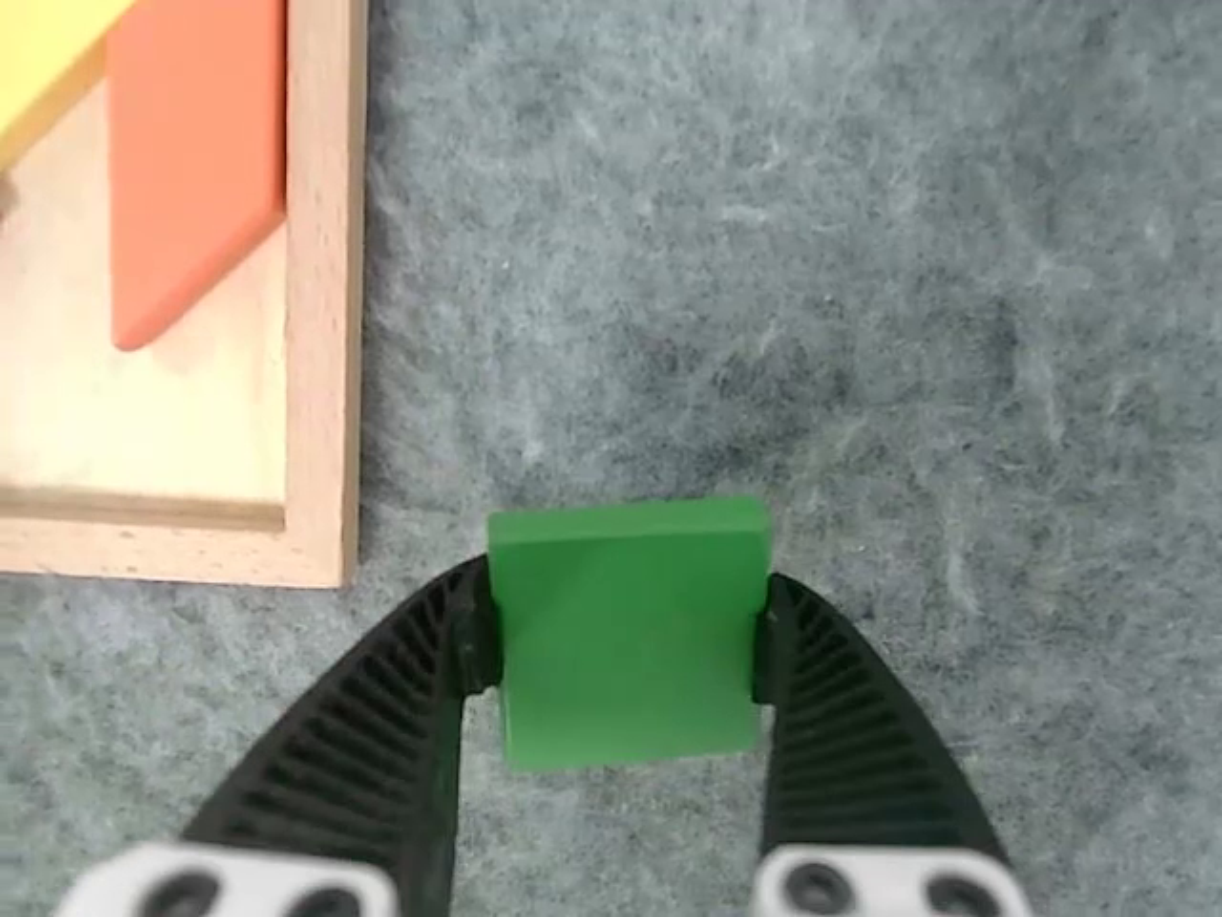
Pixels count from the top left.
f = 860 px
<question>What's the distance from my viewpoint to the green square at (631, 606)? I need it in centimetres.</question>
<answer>12.4 centimetres</answer>
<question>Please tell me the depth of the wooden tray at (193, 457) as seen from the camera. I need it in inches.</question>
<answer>6.1 inches</answer>
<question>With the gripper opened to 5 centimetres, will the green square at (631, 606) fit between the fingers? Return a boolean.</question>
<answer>true</answer>
